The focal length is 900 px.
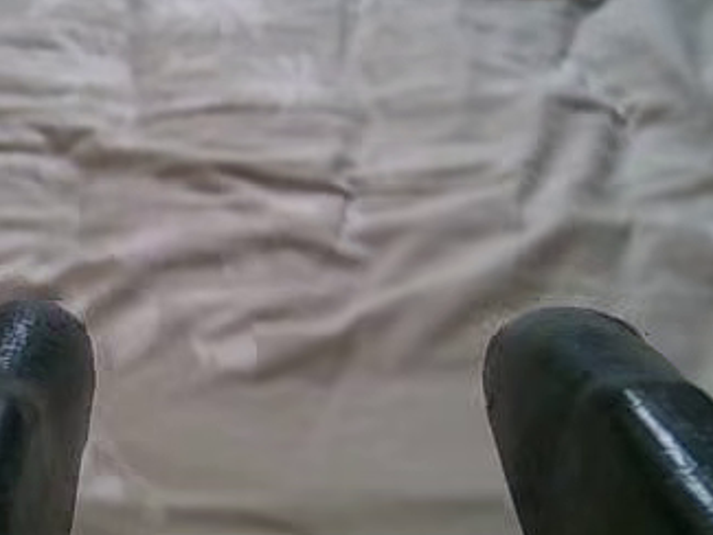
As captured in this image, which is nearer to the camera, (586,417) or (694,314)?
(586,417)

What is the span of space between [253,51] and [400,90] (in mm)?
100

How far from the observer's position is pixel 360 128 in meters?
0.505

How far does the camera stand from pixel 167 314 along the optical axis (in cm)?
39.6

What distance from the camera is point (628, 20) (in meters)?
0.594

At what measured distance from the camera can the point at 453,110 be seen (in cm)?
51.9

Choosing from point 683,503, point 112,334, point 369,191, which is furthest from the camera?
point 369,191

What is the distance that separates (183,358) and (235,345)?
0.024 m

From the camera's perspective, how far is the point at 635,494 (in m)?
0.073

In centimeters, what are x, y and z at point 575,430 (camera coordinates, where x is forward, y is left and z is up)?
(8.1, -1.9, -1.5)

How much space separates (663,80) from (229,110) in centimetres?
25.6

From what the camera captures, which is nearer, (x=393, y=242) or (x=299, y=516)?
(x=299, y=516)

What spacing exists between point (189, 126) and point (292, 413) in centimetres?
21.0

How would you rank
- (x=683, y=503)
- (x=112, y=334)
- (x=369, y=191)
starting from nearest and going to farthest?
(x=683, y=503) → (x=112, y=334) → (x=369, y=191)

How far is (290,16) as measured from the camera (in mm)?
589

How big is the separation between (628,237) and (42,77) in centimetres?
35.2

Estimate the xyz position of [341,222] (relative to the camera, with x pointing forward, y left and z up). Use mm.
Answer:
(447, 10, 22)

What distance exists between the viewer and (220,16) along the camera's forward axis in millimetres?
588

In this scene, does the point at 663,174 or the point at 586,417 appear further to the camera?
the point at 663,174

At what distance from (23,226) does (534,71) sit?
0.316 m

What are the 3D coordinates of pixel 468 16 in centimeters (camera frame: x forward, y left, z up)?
(59.4, -7.0, 16.4)

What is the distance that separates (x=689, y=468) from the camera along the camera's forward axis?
0.229 feet

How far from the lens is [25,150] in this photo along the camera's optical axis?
478mm
